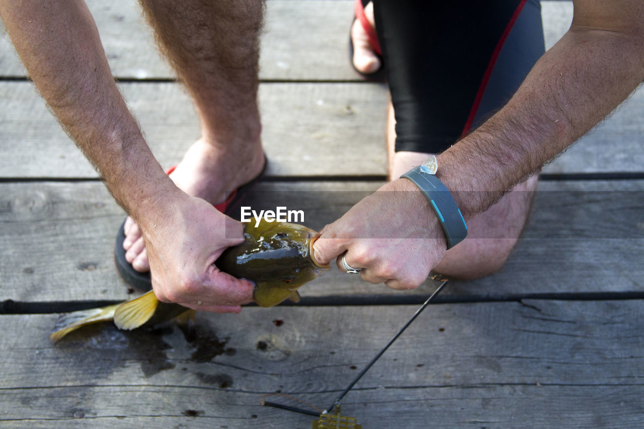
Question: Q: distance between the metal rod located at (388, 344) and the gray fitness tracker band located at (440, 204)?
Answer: About 0.211 metres apart.

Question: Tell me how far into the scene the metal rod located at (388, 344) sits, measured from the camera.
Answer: It's roughly 0.789 metres from the lens.

